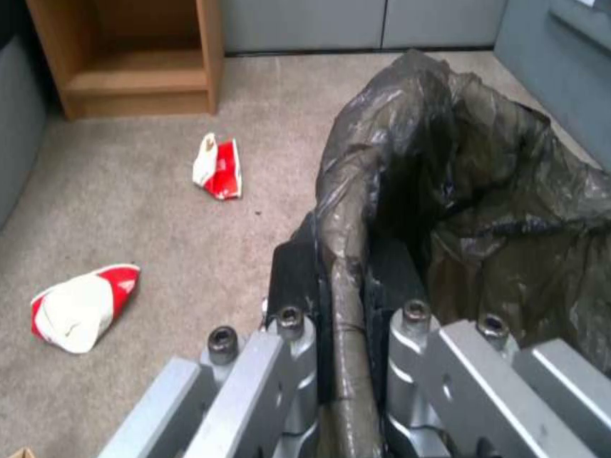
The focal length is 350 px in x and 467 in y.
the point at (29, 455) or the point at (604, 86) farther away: point at (604, 86)
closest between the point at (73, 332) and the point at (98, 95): point at (73, 332)
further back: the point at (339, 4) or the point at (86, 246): point at (339, 4)
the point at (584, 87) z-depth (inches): 33.7
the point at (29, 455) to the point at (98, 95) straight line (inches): 29.6
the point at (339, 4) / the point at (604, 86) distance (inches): 30.1
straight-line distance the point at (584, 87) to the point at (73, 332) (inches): 44.9
